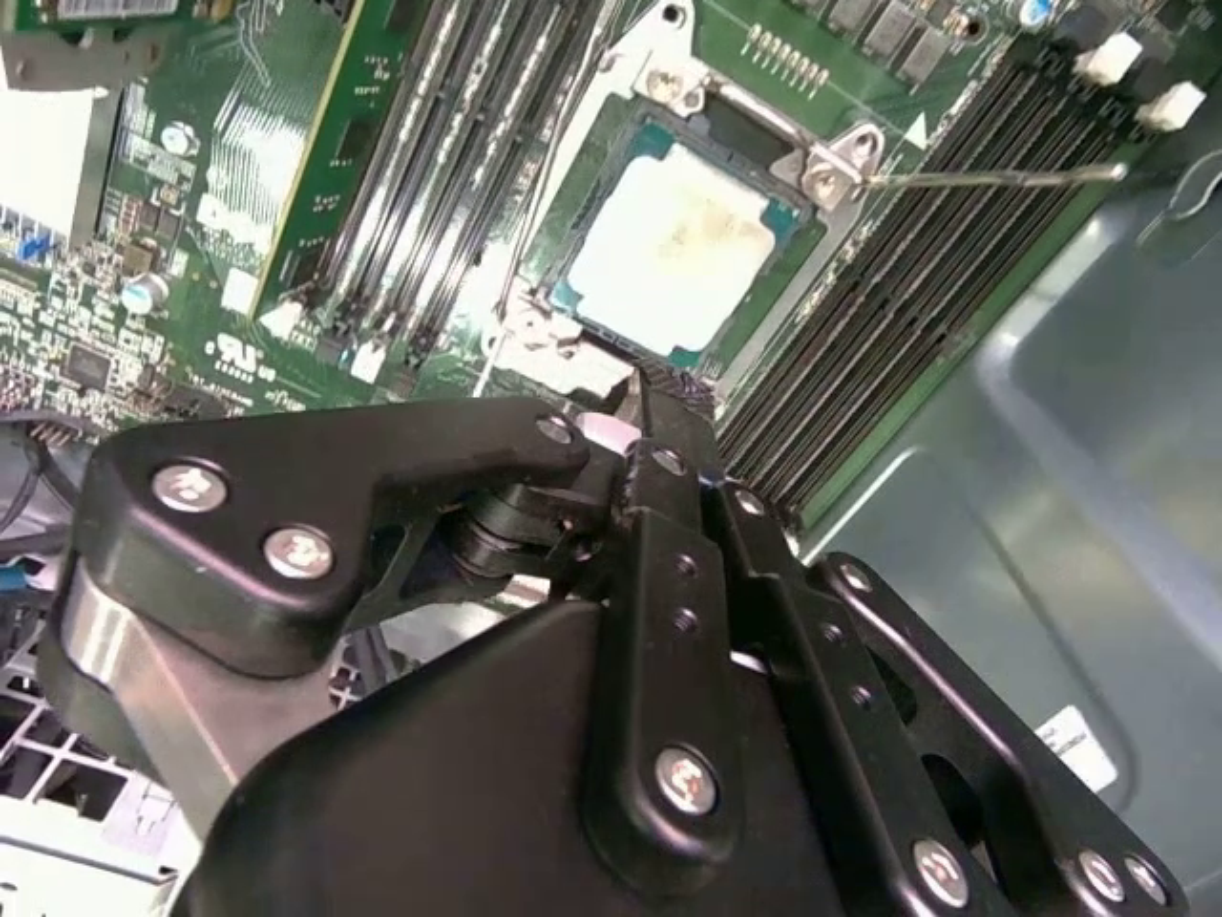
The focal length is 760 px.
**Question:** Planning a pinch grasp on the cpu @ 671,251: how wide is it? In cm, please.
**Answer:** about 4.3 cm

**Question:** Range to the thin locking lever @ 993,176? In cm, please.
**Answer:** about 18.6 cm

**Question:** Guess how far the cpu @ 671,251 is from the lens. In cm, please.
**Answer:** about 19.3 cm

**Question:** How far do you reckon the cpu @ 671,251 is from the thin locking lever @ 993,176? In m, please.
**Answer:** about 0.081 m

